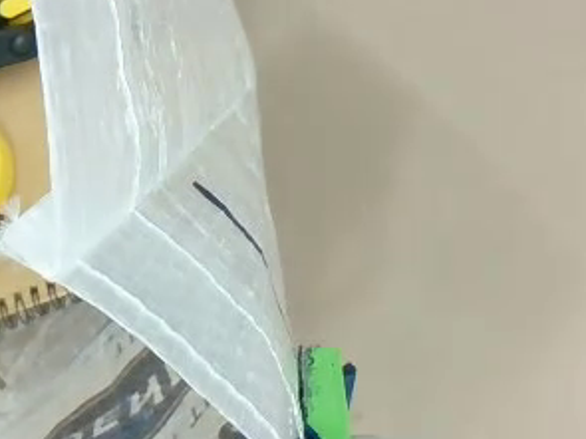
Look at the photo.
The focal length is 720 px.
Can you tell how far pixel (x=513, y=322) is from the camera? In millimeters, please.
391 millimeters
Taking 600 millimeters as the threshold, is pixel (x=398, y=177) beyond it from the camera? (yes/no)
no
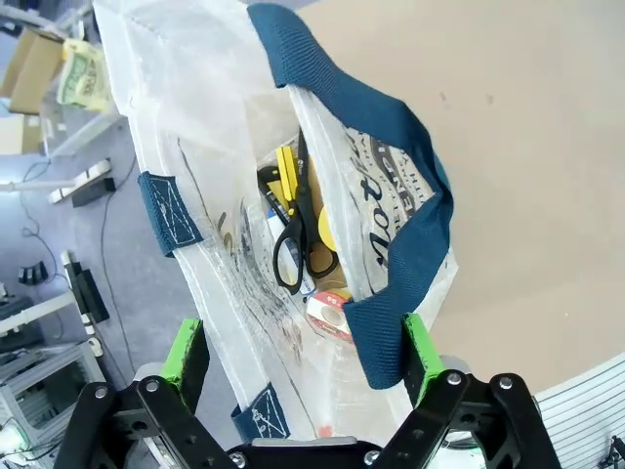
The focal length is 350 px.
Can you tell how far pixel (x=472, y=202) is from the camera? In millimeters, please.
389 millimeters
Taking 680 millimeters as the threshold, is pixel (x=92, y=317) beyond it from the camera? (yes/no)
yes
